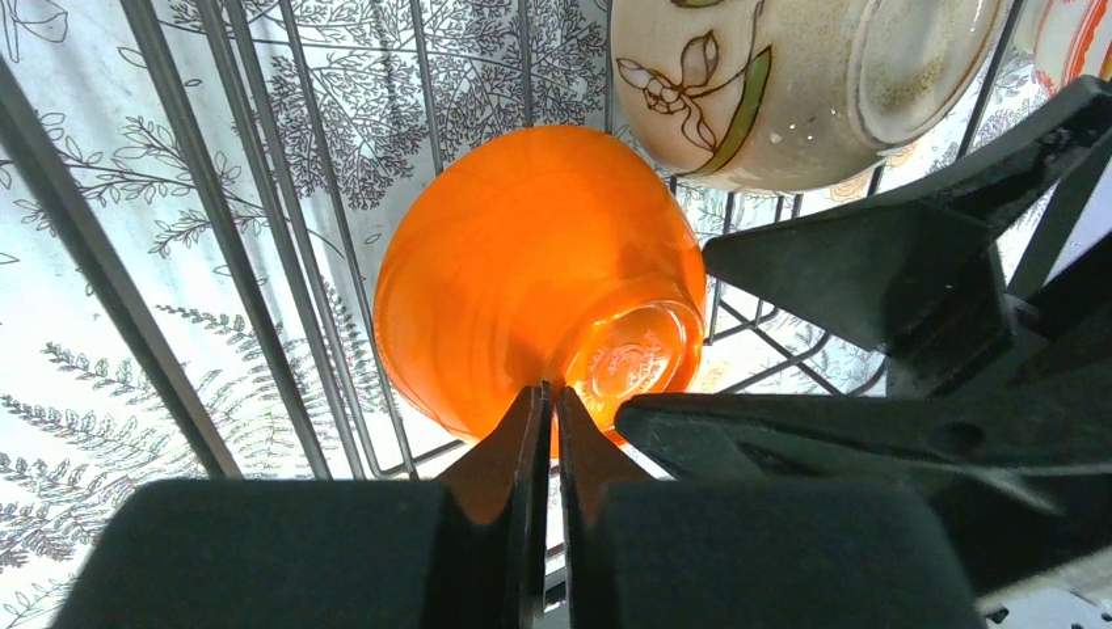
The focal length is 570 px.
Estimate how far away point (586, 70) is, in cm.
19.8
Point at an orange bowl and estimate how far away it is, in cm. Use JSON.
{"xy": [542, 278], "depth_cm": 14.7}
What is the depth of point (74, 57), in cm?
13.1
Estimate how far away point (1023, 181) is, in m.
0.16
